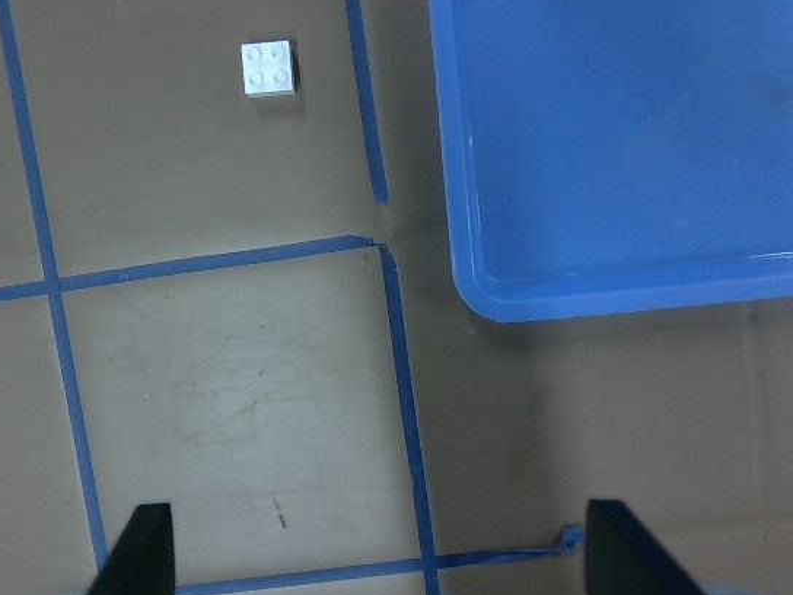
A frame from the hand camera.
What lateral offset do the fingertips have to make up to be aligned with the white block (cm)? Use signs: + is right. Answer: -5.6
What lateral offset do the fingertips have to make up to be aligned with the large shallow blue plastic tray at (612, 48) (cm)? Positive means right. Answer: +17.6
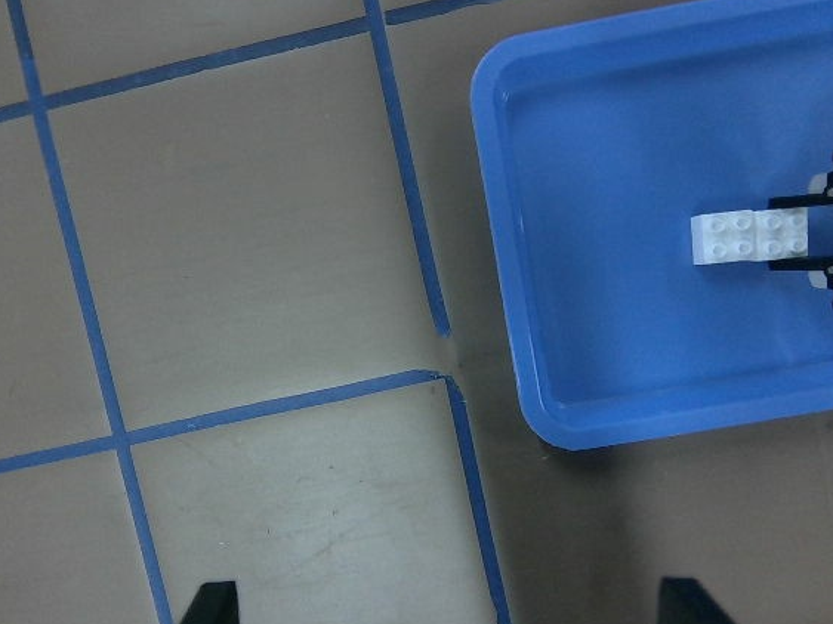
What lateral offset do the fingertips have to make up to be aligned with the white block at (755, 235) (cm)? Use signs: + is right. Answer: +21.5
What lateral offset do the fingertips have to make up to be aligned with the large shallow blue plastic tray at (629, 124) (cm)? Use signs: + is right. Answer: +14.0
